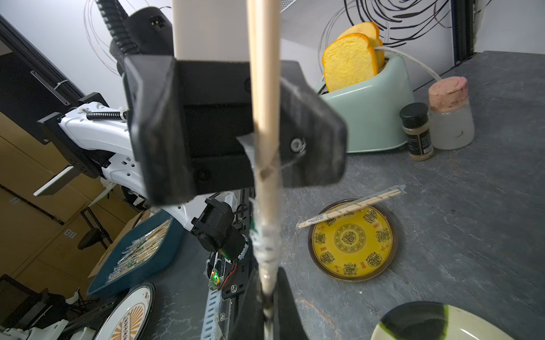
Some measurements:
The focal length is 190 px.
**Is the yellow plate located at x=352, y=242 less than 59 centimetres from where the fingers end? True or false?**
True

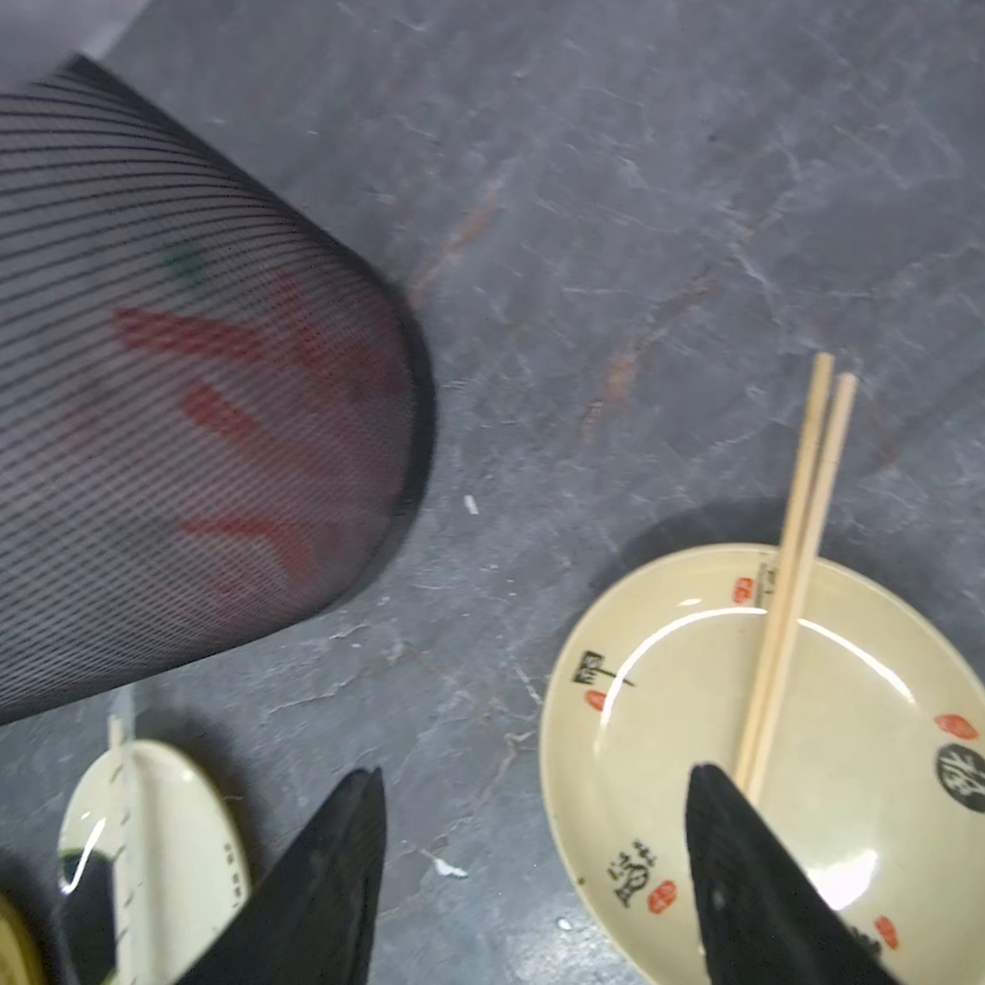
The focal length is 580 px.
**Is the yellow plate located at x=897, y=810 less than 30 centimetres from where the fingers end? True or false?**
True

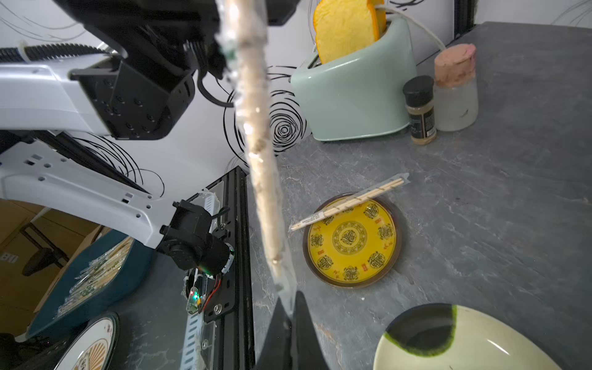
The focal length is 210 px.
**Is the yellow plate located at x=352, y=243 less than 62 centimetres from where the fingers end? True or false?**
True

